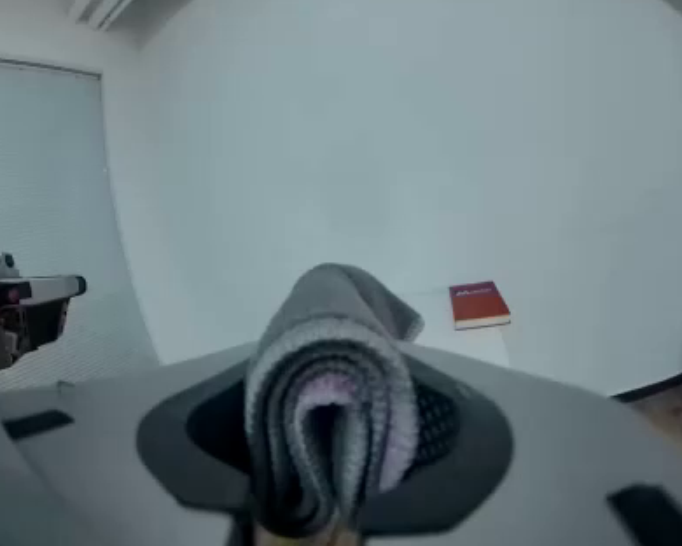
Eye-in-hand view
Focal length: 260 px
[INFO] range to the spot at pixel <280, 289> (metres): 1.32
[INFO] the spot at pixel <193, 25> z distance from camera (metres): 0.96
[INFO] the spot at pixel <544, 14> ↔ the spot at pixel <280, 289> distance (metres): 1.63
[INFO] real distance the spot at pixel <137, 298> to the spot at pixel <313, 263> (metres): 1.19
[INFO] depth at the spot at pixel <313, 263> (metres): 1.20
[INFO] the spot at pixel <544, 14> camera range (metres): 0.51
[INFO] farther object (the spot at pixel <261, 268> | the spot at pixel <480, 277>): spot at pixel <261, 268>
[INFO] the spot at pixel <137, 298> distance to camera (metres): 1.43
